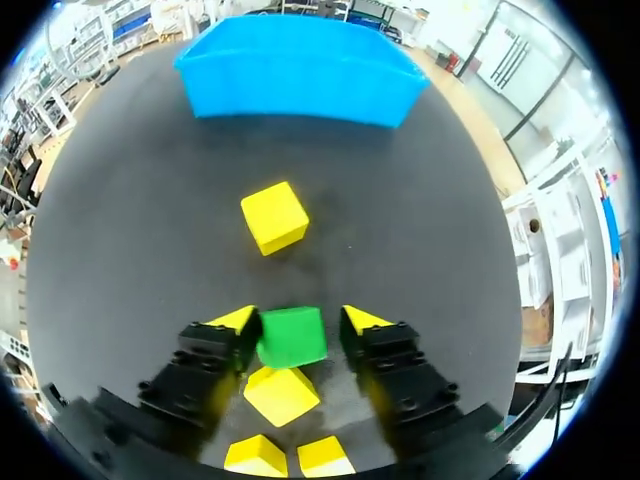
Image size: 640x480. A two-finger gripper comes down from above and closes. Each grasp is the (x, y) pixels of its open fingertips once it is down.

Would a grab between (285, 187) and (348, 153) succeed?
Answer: No

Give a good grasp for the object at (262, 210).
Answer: [[236, 242], [311, 209]]

